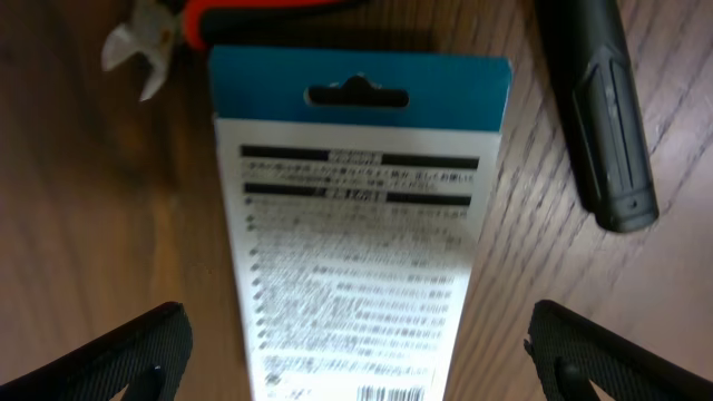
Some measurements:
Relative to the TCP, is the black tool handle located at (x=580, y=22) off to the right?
yes
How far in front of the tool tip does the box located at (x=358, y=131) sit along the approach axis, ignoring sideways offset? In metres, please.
0.021 m ahead.
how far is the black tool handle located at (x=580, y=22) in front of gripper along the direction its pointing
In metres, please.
0.030 m or so.
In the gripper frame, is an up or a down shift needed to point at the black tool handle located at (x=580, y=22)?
Shift up.
